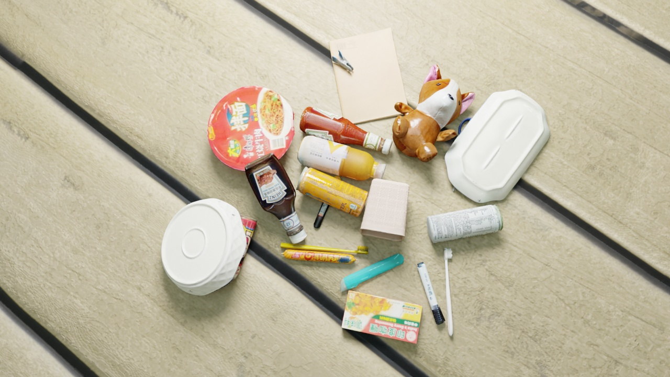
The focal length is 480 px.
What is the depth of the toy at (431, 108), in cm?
102.1
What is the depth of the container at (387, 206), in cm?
100.4
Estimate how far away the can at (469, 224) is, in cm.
100.0
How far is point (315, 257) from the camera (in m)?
1.02
